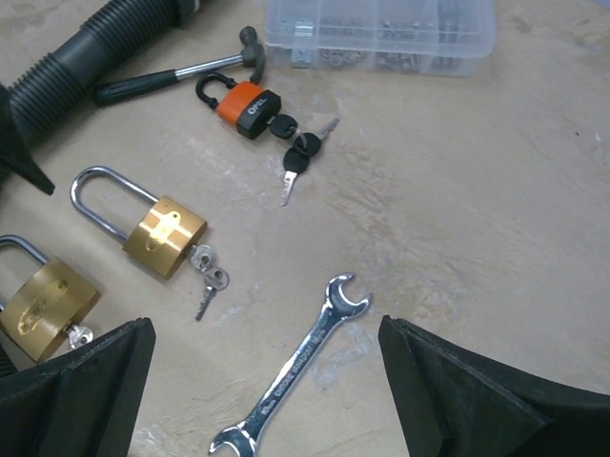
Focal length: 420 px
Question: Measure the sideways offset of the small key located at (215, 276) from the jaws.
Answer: Left by 4.2 centimeters

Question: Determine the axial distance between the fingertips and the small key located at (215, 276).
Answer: 14.3 centimeters

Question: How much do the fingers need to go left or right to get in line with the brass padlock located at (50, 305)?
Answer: Left by 16.8 centimeters

